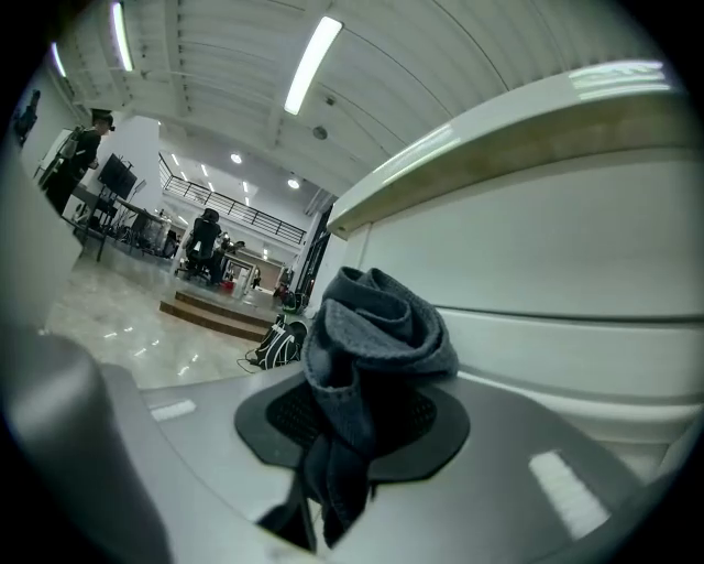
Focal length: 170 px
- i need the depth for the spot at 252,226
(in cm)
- I'd estimate 612.5 centimetres.
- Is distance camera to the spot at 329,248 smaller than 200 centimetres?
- Nope
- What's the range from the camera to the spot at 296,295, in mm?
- Maybe 2901 millimetres.
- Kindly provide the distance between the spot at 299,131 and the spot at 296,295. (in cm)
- Just about 265.7 centimetres.
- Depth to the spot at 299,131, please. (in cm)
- Close to 184.5 centimetres.
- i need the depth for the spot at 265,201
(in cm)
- 609.9 centimetres, roughly.
